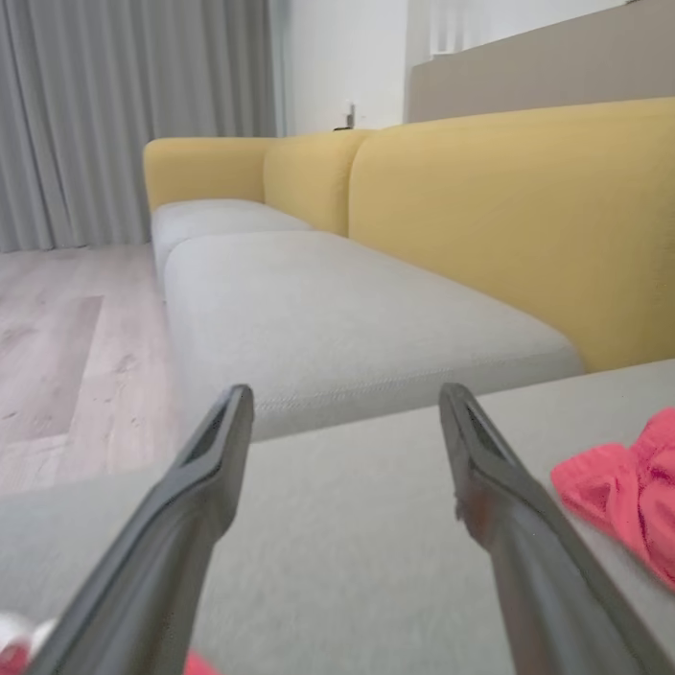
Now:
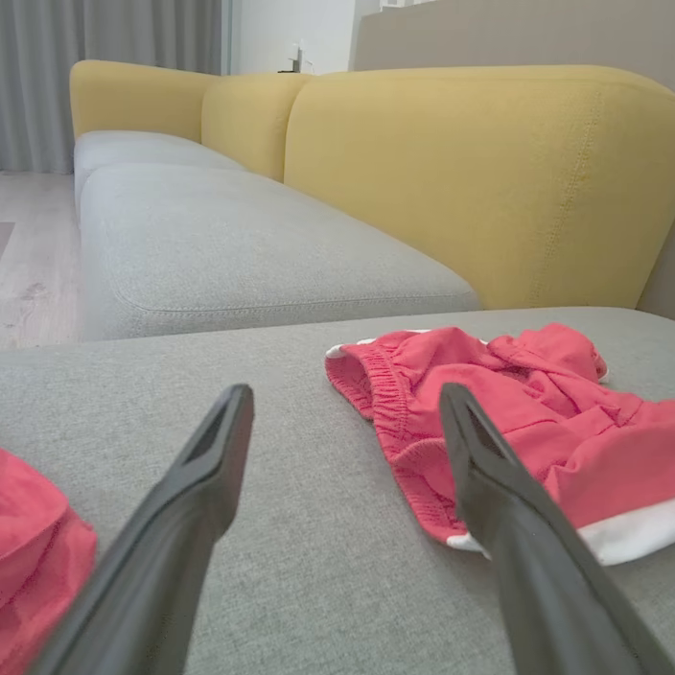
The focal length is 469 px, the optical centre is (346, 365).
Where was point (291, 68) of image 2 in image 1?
[346, 124]
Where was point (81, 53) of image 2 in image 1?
[149, 129]
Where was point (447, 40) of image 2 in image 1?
[504, 81]
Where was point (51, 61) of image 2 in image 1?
[124, 140]
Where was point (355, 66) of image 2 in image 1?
[410, 116]
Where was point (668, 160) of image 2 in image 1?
out of view
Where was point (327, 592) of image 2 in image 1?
out of view
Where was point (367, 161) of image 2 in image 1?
[436, 213]
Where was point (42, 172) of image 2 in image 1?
[122, 243]
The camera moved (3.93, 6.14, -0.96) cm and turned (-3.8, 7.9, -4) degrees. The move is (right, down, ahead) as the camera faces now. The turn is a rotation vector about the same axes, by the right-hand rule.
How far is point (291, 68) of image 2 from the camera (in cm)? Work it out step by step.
In image 1: (346, 124)
Lens distortion: small
Corrected for the turn = (346, 124) rotated by (3.8, -7.9, 4) degrees = (299, 80)
Disparity in y = 80 − 68 = 12 px
Pixels from centre = 80 − 365 = -285 px
Depth = (focal length × move down − pixels from centre × move ahead) ÷ disparity = (469 × 6.14 − (-285) × (-0.96)) ÷ 12 = (2879.66 − 273.6) ÷ 12 = 2606.06 ÷ 12 = 217.2 cm
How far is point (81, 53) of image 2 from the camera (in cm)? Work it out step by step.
In image 1: (149, 129)
Lens distortion: too large to triangulate
Depth ≈ 279.9 cm
